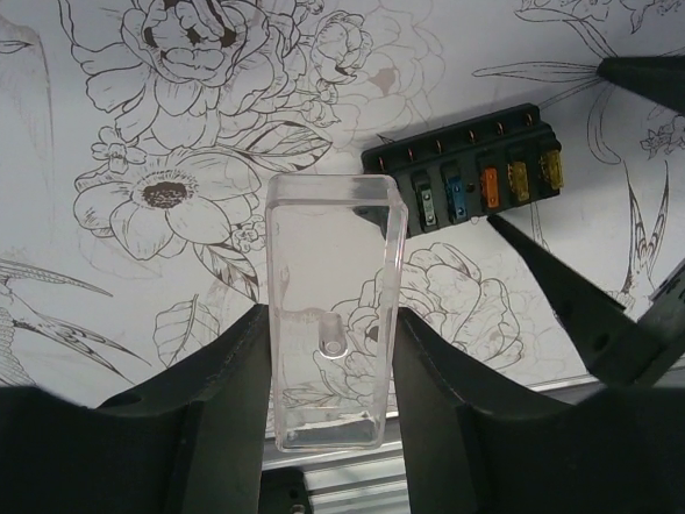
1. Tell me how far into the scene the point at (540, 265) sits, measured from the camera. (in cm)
Approximately 21.1 centimeters.
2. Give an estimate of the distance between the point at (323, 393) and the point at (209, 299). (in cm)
Approximately 14.3 centimeters.
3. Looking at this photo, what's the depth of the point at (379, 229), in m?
Approximately 0.135 meters.
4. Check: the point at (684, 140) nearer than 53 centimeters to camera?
Yes.
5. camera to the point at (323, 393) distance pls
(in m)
Approximately 0.154 meters.
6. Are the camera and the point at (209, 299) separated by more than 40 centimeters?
No.
